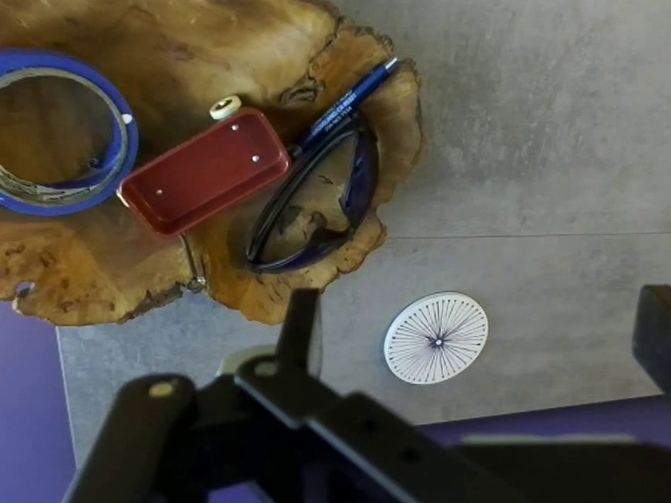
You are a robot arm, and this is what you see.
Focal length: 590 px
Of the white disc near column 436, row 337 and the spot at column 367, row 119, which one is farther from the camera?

the white disc near column 436, row 337

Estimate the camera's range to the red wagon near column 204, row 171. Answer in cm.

38.2 centimetres

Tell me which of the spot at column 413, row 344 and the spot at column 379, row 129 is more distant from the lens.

the spot at column 413, row 344

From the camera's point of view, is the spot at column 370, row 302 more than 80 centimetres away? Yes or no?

no

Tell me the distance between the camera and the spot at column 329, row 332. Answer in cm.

52.2 centimetres

